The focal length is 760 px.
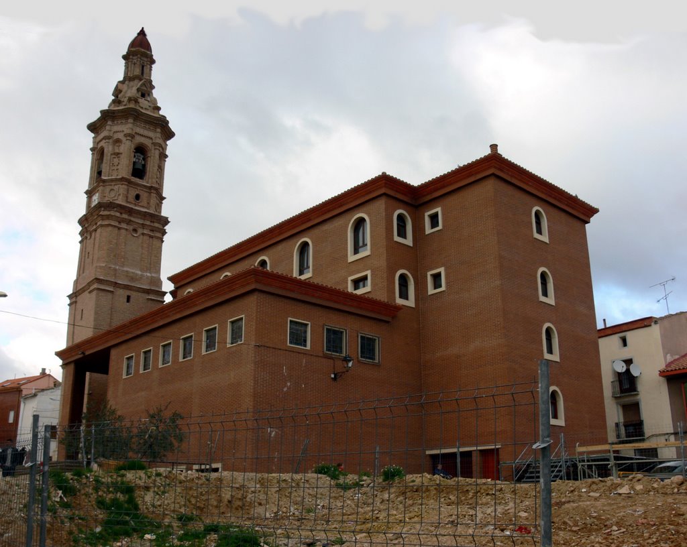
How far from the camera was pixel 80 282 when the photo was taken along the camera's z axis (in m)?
45.1

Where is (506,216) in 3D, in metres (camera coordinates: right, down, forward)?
(6.28, -2.22, 29.28)

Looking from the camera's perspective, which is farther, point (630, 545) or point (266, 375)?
point (266, 375)

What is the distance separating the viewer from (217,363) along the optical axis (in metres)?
26.2

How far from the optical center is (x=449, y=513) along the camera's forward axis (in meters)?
11.8

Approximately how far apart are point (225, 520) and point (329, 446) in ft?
44.3

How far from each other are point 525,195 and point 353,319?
8.92 metres

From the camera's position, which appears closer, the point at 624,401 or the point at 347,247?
the point at 347,247

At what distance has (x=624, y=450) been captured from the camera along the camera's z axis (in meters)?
33.1

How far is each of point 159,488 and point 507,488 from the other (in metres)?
6.22

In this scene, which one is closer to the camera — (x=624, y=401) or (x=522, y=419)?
(x=522, y=419)

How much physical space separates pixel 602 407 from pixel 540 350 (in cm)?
443

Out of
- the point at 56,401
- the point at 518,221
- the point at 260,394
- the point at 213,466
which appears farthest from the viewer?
the point at 56,401

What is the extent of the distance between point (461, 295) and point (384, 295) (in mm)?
2936

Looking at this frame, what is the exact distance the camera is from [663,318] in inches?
1590

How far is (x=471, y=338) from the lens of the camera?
92.3ft

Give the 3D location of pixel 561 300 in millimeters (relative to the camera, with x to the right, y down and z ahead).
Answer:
(8817, 1100, 30703)

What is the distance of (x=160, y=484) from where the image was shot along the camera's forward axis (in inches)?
456

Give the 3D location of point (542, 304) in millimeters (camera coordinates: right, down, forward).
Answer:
(7765, 1218, 29594)

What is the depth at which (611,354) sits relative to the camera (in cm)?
4244

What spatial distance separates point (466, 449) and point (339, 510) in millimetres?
13423

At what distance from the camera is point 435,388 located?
29.1m

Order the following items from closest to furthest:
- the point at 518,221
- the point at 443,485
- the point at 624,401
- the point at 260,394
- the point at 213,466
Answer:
1. the point at 443,485
2. the point at 213,466
3. the point at 260,394
4. the point at 518,221
5. the point at 624,401
